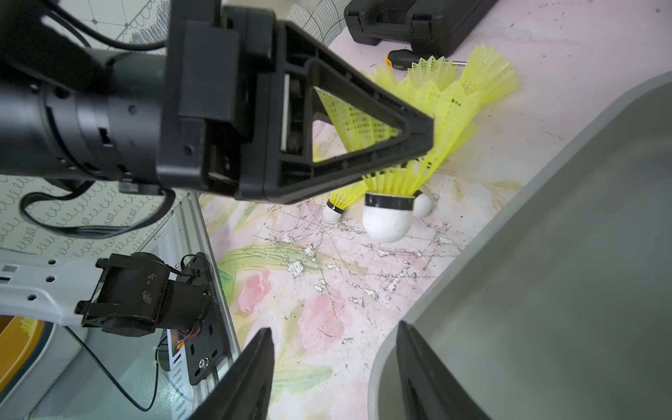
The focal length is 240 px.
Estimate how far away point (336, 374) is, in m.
0.25
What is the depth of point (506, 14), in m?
0.33
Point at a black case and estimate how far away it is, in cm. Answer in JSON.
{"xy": [432, 23], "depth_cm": 32.0}
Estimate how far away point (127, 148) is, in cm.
9.2
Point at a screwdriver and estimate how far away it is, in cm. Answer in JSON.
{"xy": [400, 58], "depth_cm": 37.5}
